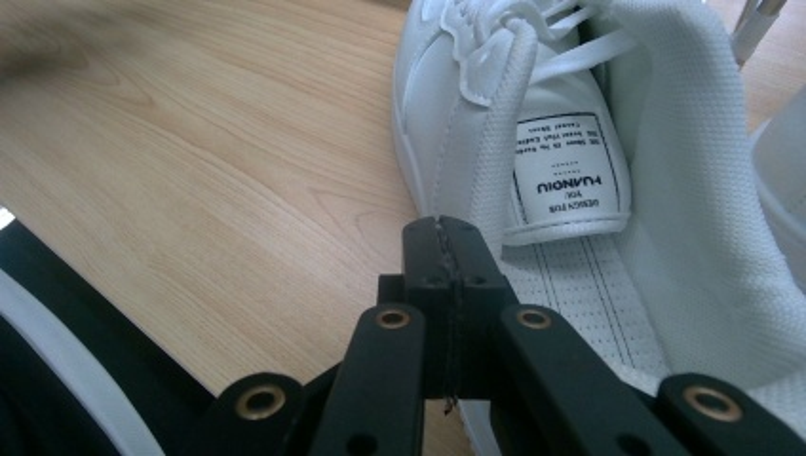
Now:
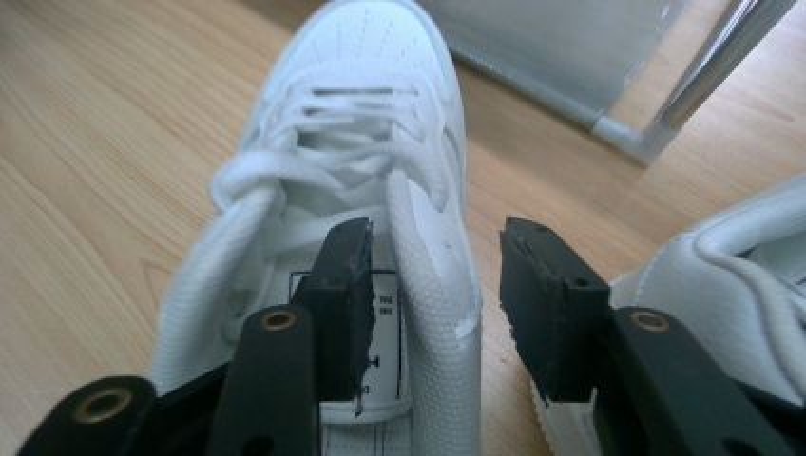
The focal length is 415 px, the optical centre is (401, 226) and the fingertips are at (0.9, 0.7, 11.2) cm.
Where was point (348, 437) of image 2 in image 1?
[565, 271]
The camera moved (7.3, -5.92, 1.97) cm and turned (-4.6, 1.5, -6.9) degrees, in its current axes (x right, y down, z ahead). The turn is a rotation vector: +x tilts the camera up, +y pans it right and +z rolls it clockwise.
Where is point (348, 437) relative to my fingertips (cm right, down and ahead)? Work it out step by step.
Same point in image 1: (565, 271)
Lens distortion: small
Corrected for the turn = (565, 271) rotated by (4.6, -1.5, 6.9) degrees = (547, 256)
Shift in x = 547 - 348 = 199 px
Pixels from centre = 547 - 401 = 146 px
Depth = (focal length * move right - pixels from centre * move ahead) / shift = (415 * 7.3 - 146 * 1.97) / 199 = (3029.5 - 287.62) / 199 = 2741.88 / 199 = 13.8 cm
Right of the camera = (x - centre x) * depth / focal length = (348 - 401) * 13.8 / 415 = -1.8 cm
Down from the camera = (y - centre y) * depth / focal length = (437 - 226) * 13.8 / 415 = 7.0 cm
Offset = (right, down, depth) - fingertips = (-1.8, 7.0, 13.8) - (0.9, 0.7, 11.2) = (-2.7, 6.3, 2.6) cm
Would the fingertips close on that exact spot? no
